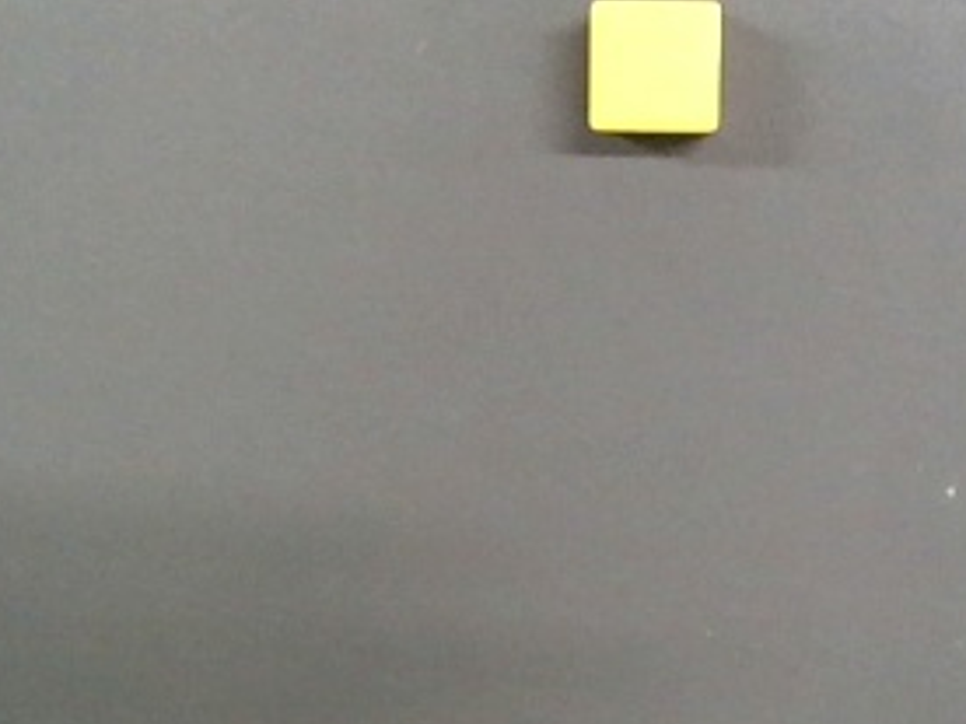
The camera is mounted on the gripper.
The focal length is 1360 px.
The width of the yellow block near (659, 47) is 5.0 centimeters.
